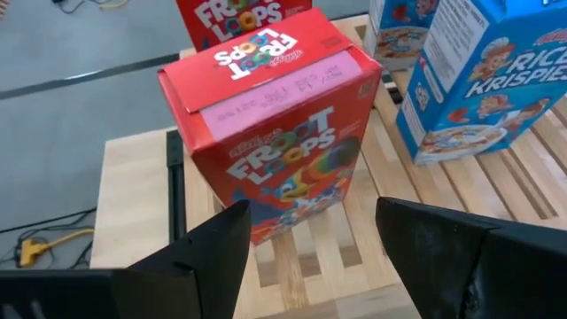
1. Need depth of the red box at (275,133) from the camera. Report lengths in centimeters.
~9.9 cm.
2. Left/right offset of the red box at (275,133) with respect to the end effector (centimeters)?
Left: 1.4 cm.
